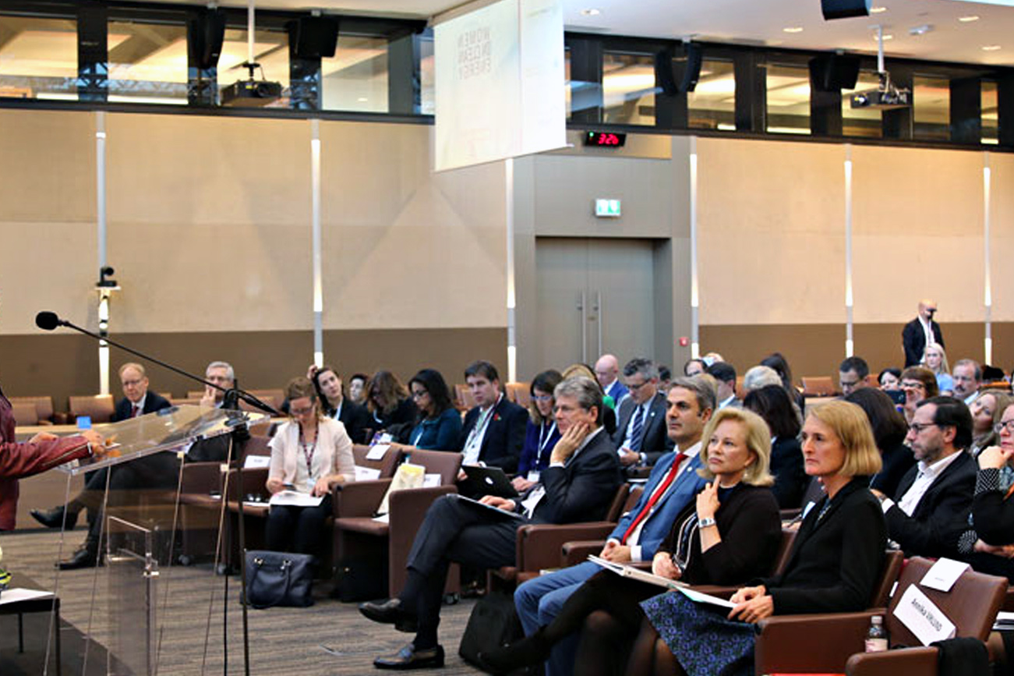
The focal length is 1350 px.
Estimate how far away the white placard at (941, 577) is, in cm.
382.4
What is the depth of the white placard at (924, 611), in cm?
380.5
